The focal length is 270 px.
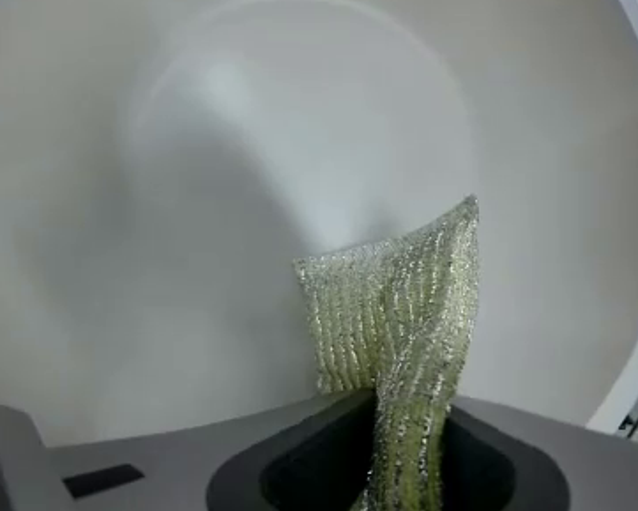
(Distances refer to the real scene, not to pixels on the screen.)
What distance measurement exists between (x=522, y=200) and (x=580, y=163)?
3.4cm

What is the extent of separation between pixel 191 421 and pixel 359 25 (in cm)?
22.8

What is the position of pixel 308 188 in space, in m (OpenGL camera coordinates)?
(-0.006, 0.032, -0.130)

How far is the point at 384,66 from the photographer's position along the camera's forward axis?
0.414ft

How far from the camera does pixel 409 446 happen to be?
75 mm

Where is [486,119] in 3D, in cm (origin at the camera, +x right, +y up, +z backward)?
(9.0, 7.8, -12.0)

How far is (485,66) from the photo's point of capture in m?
0.111

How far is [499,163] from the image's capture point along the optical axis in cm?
11.6

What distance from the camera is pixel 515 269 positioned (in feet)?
0.329

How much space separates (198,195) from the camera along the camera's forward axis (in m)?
0.130

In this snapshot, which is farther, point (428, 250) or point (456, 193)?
point (456, 193)

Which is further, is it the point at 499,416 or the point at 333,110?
the point at 333,110

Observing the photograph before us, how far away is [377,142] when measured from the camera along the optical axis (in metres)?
0.129

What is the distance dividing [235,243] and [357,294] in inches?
2.46

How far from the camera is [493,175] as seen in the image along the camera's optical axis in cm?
11.8

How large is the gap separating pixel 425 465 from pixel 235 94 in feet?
0.600

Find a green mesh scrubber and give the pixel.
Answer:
[394,336]

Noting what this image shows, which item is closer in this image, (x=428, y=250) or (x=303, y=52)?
(x=428, y=250)
